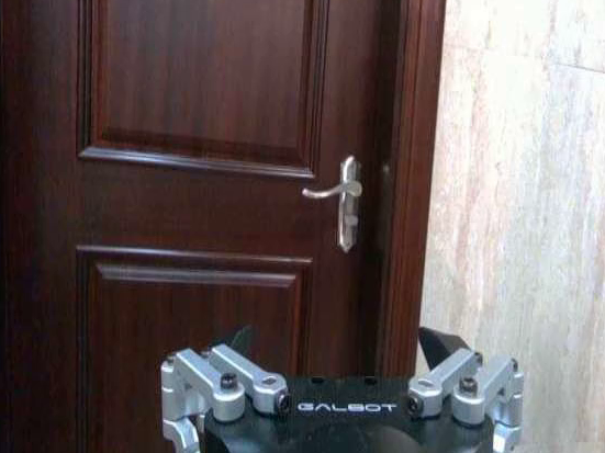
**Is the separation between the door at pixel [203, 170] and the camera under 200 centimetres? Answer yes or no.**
yes

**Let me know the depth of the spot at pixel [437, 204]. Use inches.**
25.8 inches

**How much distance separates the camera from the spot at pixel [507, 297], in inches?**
27.1 inches

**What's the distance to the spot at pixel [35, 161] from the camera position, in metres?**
0.651 metres

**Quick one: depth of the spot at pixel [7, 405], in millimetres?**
679 millimetres

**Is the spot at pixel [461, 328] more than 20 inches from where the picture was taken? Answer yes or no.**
yes

